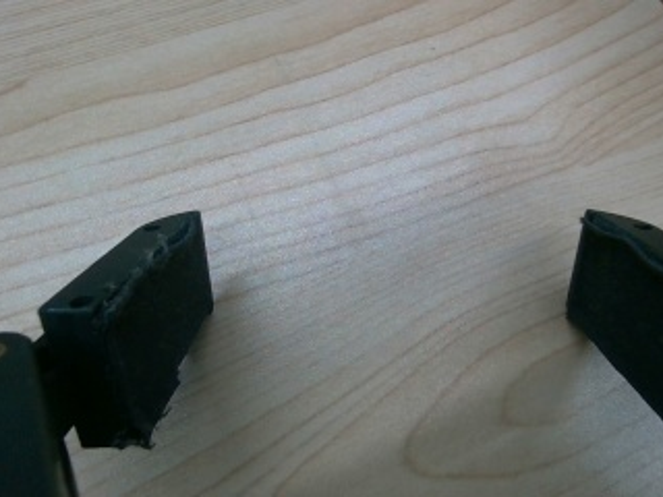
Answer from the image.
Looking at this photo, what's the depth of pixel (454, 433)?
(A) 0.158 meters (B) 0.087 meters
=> (B) 0.087 meters
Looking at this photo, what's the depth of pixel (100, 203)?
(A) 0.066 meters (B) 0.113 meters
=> (B) 0.113 meters
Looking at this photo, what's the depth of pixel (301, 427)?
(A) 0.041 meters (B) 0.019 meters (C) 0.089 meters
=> (C) 0.089 meters
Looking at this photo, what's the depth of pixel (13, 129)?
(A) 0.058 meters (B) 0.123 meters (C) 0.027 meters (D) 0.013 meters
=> (B) 0.123 meters
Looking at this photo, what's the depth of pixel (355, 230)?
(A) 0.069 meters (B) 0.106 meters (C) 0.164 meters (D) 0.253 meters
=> (B) 0.106 meters
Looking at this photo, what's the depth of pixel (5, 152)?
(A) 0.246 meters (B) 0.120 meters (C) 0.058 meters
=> (B) 0.120 meters
